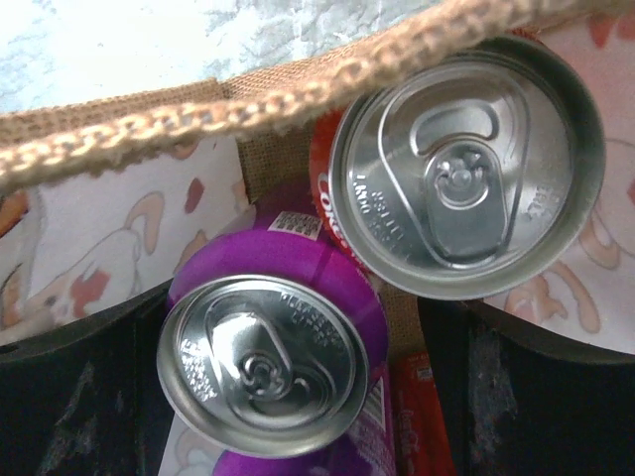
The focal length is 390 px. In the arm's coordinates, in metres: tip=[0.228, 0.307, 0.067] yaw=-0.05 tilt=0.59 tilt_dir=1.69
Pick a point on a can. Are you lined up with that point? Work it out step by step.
Can: pixel (272, 352)
Going straight down, the gripper lands at: (316, 279)
Gap right in the image ≈ -0.002 m
Gap up in the image ≈ 0.007 m (as if seen from straight overhead; perspective puts the point's pixel below the landing spot)
Image right, in the arm's axes = (cos(yaw), sin(yaw)) = (cos(-0.05), sin(-0.05)) = (0.999, -0.050)
Image up, in the arm's axes = (-sin(yaw), cos(yaw)) = (0.050, 0.999)
Move = gap right × image right + gap up × image up = -0.002 × (0.999, -0.050) + 0.007 × (0.050, 0.999) = (-0.002, 0.007) m
Goal = tip + move = (0.228, 0.307) + (-0.002, 0.007) = (0.226, 0.314) m
Distance to move = √((-0.002)² + 0.007²) = 0.007 m
Lined up (within 0.02 m)? 0.007 < 0.02, so yes
